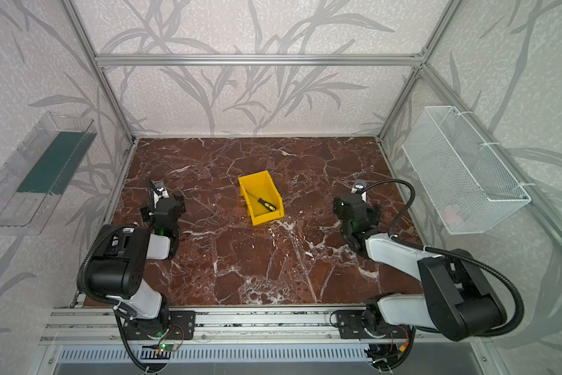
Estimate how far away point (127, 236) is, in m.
0.54
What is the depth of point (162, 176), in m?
1.11
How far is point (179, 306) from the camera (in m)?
0.79
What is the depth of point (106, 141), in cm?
108.9
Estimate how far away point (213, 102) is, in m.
1.14
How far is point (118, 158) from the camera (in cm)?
118.5
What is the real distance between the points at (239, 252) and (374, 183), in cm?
61.4
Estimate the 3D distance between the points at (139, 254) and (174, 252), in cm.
25.0
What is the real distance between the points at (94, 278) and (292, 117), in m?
0.98
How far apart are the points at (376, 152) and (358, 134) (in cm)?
13.8
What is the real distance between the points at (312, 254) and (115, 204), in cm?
75.5
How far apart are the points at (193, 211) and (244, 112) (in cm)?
48.5
